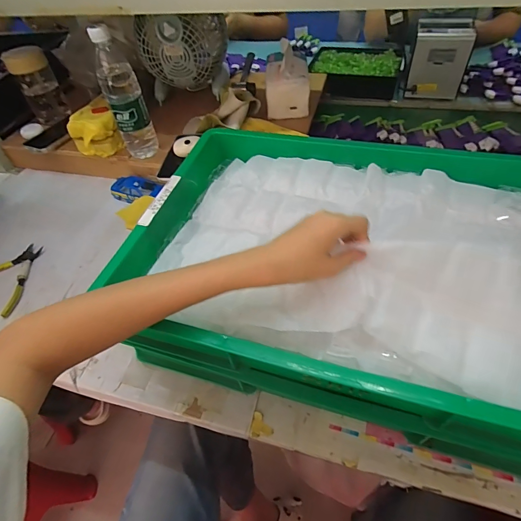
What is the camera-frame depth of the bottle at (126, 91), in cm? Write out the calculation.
Opposite edges: (96, 24), (147, 158)
True span across the line of sight ≈ 27.0 cm
Apparent span = sqrt((147 - 96)^2 + (158 - 24)^2) = 143 px
Focal length ≈ 340 px
Distance from the camera = focal length * true span / apparent span = 340 * 27.0 / 143 = 64.2 cm
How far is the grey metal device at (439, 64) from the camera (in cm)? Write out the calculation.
Opposite edges: (449, 18), (431, 99)
True span across the line of sight ≈ 20.5 cm
Apparent span = sqrt((449 - 431)^2 + (99 - 18)^2) = 83 px
Distance from the camera = focal length * true span / apparent span = 340 * 20.5 / 83 = 84.0 cm
